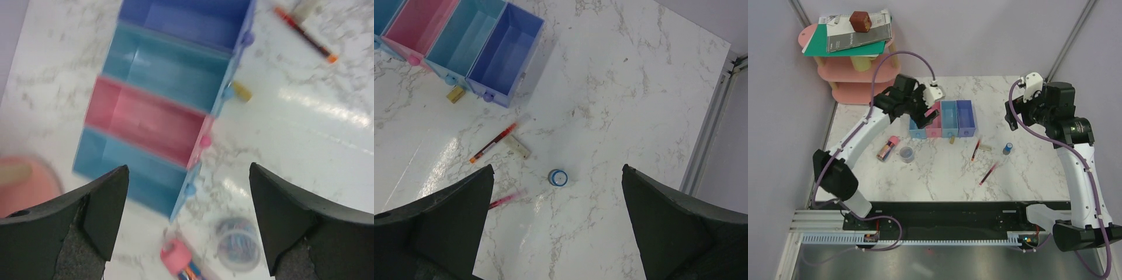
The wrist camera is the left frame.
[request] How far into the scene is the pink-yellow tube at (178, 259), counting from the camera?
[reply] 34.6 centimetres
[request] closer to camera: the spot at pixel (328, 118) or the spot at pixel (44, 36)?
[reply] the spot at pixel (328, 118)
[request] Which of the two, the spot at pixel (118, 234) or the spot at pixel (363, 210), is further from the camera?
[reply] the spot at pixel (118, 234)
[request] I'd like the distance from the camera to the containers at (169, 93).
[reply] 36.8 centimetres
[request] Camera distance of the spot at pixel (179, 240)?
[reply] 38.0 centimetres
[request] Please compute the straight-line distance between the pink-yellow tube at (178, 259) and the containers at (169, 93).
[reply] 25.8 centimetres
